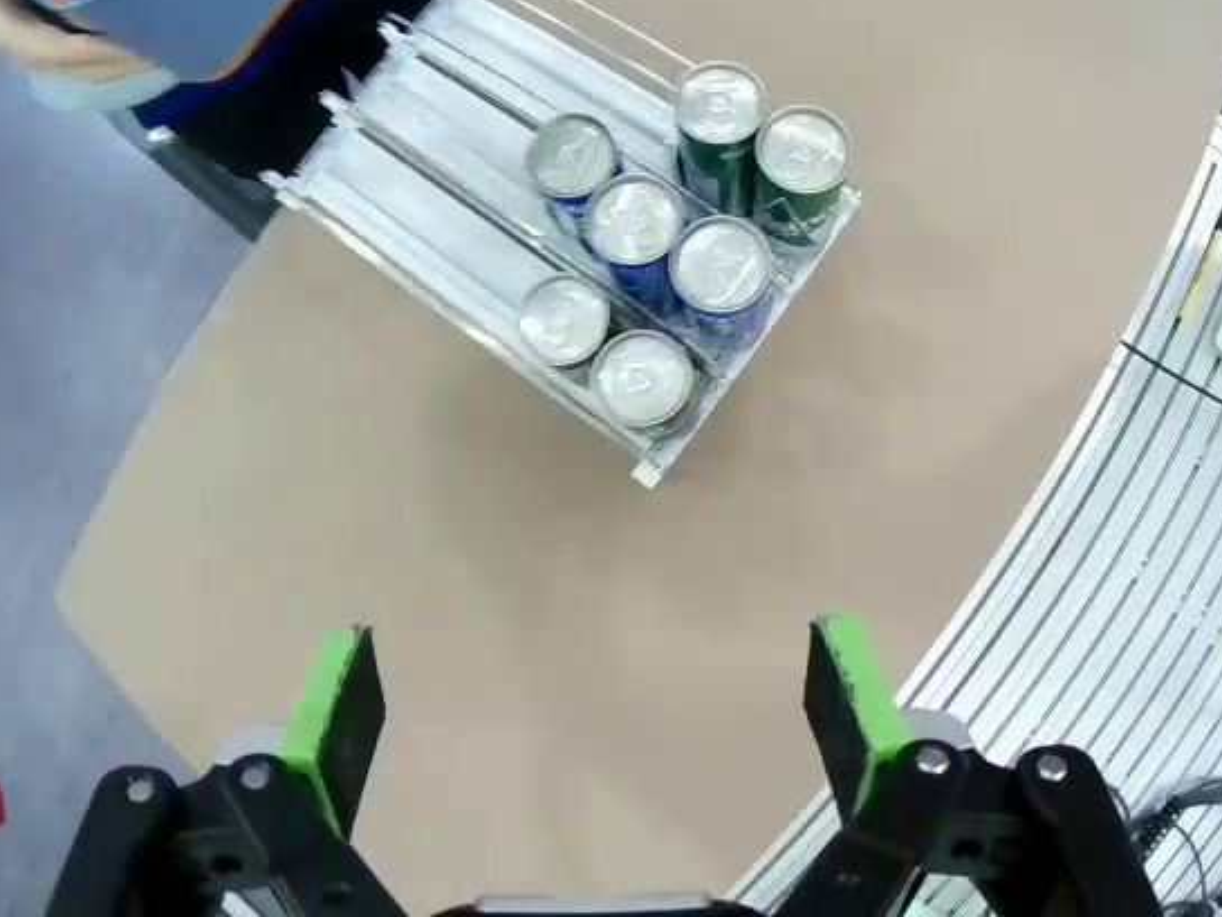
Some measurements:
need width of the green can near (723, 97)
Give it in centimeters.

4.3 cm

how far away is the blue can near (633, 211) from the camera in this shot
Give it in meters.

0.422 m

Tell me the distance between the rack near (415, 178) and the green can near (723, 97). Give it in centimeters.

27.4 cm

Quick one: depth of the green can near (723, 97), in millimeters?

422 mm

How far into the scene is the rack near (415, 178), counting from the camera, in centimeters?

59.9 cm

